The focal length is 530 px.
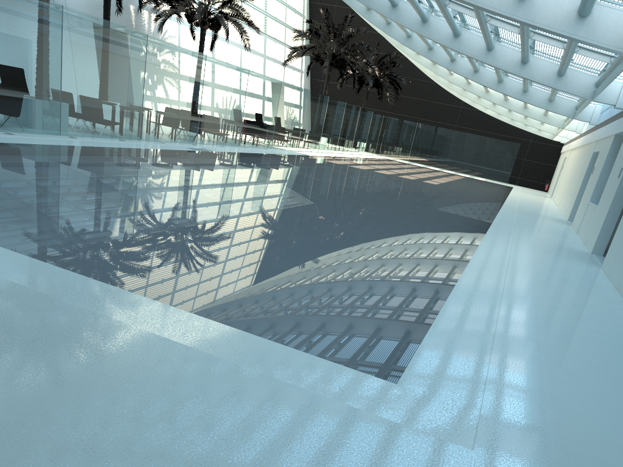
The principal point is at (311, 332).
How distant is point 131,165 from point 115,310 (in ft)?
25.3

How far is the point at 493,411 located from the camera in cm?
338

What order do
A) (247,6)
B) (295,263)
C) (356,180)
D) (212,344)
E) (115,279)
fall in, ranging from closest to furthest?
(212,344)
(115,279)
(295,263)
(356,180)
(247,6)

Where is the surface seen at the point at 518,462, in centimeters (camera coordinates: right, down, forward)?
(112, 71, 287)

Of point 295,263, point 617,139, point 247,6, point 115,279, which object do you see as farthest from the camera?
point 247,6

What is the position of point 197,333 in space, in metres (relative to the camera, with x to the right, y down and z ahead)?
(-0.79, 0.01, 3.67)

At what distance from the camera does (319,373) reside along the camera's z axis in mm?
3477

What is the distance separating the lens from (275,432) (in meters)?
2.68

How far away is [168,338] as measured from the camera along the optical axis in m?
3.48

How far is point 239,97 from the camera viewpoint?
18788 mm

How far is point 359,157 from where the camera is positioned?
30524 mm

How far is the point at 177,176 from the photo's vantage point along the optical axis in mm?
10312

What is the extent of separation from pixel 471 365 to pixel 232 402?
2.09 meters

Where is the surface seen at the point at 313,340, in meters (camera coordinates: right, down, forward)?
(0.01, 0.06, 4.01)

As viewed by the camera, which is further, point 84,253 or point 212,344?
point 84,253

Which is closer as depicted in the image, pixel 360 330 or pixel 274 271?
pixel 360 330

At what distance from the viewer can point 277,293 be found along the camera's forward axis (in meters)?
4.88

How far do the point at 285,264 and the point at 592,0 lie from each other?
5.79 m

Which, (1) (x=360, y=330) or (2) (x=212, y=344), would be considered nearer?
(2) (x=212, y=344)

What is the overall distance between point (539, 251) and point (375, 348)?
24.4ft

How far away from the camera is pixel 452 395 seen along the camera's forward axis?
11.6ft

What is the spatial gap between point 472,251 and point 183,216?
483 centimetres

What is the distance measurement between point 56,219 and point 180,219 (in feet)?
5.24
